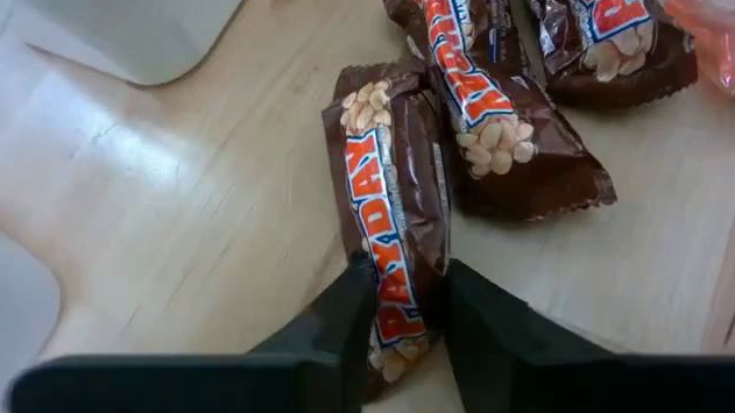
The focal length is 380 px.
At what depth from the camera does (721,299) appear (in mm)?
82

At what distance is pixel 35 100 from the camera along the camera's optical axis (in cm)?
14.5

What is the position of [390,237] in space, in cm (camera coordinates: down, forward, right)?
(0.7, 8.8, 0.5)

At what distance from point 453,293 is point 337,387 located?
0.132 feet

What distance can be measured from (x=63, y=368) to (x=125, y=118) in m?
0.122

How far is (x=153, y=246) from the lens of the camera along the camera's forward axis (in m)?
0.117

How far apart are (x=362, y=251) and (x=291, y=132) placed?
0.048 metres

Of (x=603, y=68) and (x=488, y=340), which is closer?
(x=488, y=340)

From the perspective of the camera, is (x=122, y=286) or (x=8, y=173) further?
(x=8, y=173)

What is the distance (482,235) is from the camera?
0.316 ft

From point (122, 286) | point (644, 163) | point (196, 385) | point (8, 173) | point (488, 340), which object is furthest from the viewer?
point (8, 173)

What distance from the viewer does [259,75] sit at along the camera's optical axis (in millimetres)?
126

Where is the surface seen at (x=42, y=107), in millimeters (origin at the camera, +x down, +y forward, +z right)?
(-38, 143, -123)

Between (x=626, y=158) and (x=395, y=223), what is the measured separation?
61 millimetres

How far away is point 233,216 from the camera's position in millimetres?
114

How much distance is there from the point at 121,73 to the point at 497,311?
151 mm

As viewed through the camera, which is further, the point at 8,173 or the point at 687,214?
the point at 8,173

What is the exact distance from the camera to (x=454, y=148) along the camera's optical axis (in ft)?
0.325

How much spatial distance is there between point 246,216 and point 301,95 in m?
0.042

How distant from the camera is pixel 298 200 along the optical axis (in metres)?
0.110

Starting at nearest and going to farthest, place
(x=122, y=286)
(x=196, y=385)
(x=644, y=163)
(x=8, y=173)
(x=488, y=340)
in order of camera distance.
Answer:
(x=196, y=385) < (x=488, y=340) < (x=644, y=163) < (x=122, y=286) < (x=8, y=173)

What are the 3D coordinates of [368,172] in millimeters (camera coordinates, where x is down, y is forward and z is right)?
(-8, 90, 0)

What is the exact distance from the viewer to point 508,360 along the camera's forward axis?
0.202 feet
